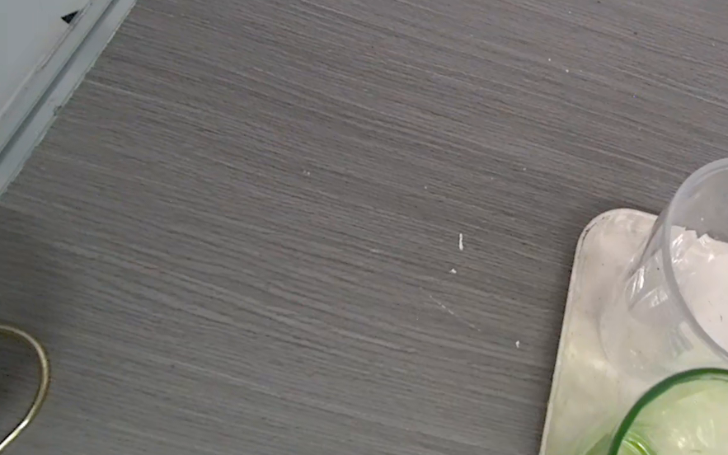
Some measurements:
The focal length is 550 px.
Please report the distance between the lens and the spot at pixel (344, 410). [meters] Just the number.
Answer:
0.311
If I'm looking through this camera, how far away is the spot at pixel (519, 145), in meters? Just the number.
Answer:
0.350
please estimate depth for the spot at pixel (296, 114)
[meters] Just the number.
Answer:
0.373
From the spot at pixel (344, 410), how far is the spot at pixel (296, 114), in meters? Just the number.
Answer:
0.170
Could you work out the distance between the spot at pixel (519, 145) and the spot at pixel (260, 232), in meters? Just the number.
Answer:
0.162
